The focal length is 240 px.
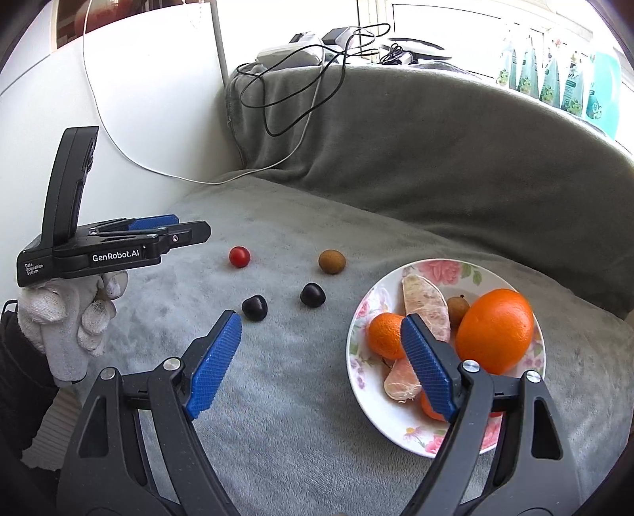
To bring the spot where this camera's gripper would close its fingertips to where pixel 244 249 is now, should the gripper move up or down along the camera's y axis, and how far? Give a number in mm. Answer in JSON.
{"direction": "up", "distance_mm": 37}

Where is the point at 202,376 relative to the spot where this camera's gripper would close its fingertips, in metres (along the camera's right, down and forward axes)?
(-0.042, 0.007, -0.060)

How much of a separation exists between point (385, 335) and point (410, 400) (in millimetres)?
56

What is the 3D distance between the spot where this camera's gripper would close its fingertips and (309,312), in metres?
0.10

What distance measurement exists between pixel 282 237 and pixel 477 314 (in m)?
0.23

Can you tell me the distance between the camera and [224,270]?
0.28 m

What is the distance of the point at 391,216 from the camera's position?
1.132 feet

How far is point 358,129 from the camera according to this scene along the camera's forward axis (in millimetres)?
296

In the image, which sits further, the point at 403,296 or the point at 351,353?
the point at 403,296

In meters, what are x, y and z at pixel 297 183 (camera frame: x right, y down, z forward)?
(-0.038, -0.118, 0.422)

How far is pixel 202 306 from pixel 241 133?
340mm

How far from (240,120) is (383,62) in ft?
1.04

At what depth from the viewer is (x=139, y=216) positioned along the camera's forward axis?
13.83 inches

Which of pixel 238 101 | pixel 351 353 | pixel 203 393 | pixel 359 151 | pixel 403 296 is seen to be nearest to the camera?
pixel 203 393

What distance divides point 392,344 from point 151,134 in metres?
0.46

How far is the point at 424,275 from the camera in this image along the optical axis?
0.705 feet

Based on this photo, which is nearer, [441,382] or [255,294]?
[441,382]

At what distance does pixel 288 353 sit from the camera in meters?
0.20

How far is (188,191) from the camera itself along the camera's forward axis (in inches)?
16.62

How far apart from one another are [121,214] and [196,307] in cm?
25.6

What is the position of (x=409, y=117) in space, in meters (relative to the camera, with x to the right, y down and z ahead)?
(0.107, -0.158, 0.246)

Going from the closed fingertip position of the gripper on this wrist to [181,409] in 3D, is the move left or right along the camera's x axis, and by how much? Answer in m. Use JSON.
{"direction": "left", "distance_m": 0.041}

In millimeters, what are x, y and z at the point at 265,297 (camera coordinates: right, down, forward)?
(-55, 49, 244)

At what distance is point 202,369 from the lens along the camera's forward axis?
71 millimetres

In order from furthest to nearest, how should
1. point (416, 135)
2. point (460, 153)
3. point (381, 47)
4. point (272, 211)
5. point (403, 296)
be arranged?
point (381, 47) > point (272, 211) > point (416, 135) > point (460, 153) > point (403, 296)

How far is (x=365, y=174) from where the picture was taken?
336 millimetres

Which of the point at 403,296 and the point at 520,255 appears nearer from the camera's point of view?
the point at 403,296
